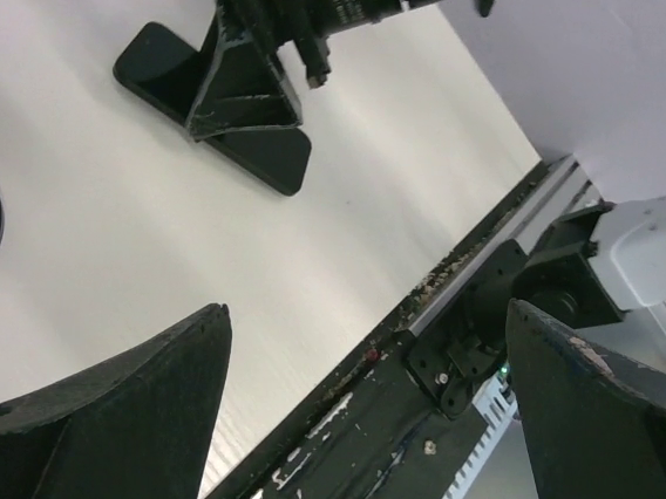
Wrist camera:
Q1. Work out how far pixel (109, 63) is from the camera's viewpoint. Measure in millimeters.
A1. 366

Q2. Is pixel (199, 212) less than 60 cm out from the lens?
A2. yes

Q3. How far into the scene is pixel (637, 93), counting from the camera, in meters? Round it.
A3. 0.55

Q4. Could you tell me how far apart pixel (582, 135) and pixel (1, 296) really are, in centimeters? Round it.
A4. 62

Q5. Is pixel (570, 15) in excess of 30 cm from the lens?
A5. yes

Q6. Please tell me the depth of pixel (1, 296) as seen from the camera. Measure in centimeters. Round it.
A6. 29

